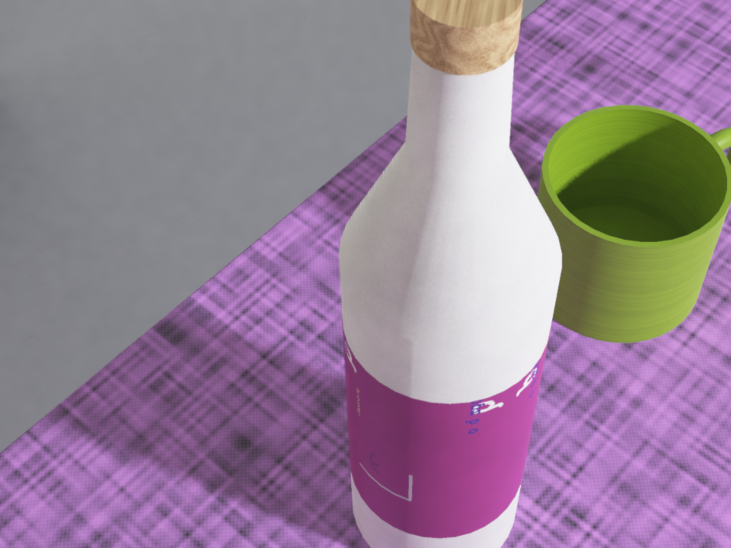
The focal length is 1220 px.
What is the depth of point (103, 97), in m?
1.935
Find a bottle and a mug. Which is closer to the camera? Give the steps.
Bottle: at (447, 297), depth ≈ 38.6 cm
Mug: at (633, 199), depth ≈ 65.7 cm
Depths: 38.6 < 65.7
Closer to the camera: bottle
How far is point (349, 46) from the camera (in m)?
1.996
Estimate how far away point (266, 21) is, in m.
2.035
